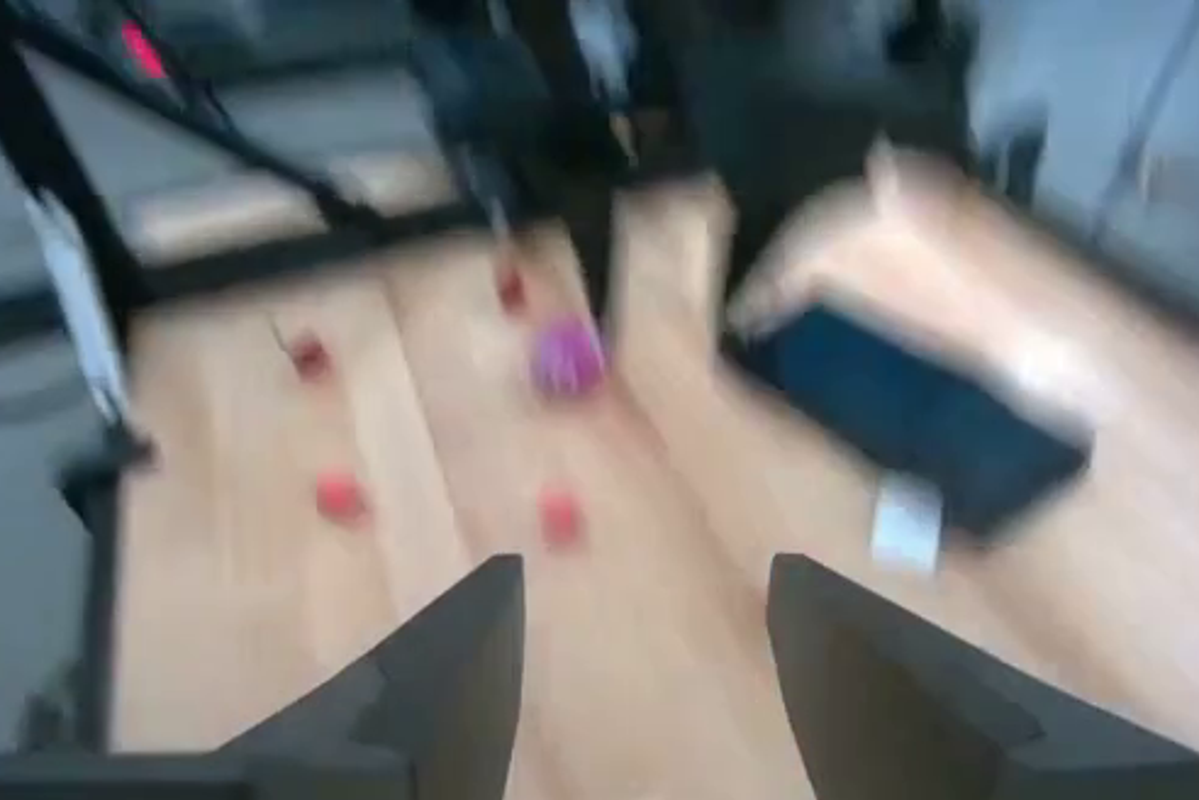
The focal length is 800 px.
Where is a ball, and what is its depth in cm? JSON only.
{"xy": [569, 354], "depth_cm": 53.3}
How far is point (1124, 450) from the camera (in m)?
0.492
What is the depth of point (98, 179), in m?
0.576
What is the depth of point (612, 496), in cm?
48.9
